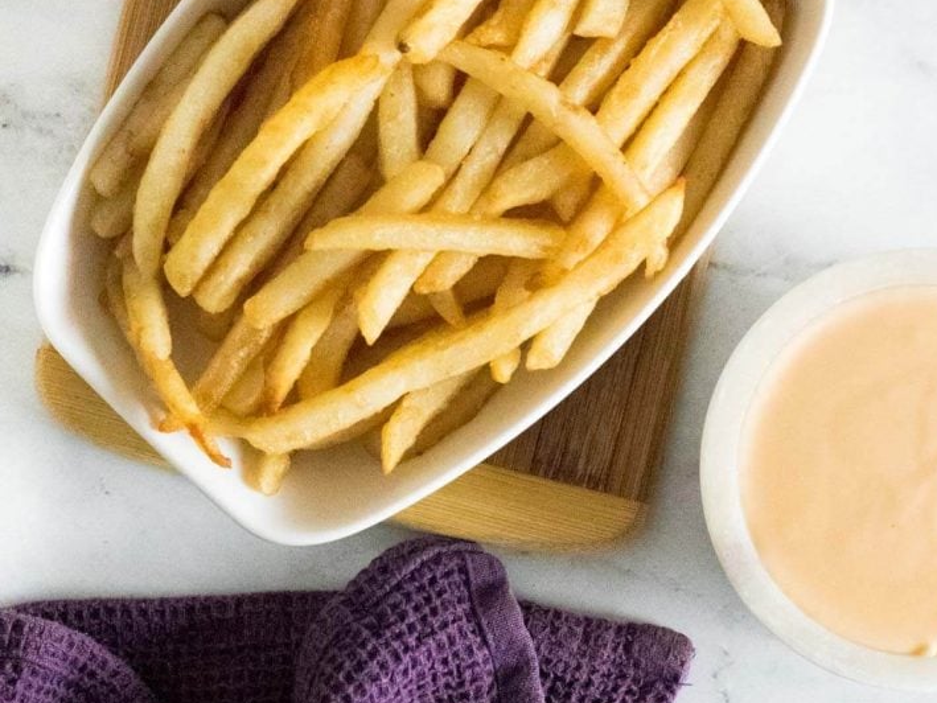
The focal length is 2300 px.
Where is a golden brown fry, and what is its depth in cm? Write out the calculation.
Location: (460, 342)
Edges: (257, 448), (679, 212)
Apparent size = sqrt((679 - 257)**2 + (448 - 212)**2) = 484 px
Real size ~ 11.7 cm
Distance from the camera = focal length * real size / apparent size = 2300 * 11.7 / 484 = 55.6 cm
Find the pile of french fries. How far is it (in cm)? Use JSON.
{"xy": [431, 143], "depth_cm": 57.1}
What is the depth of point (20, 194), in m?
0.65
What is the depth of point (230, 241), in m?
0.57
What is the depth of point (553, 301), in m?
0.55
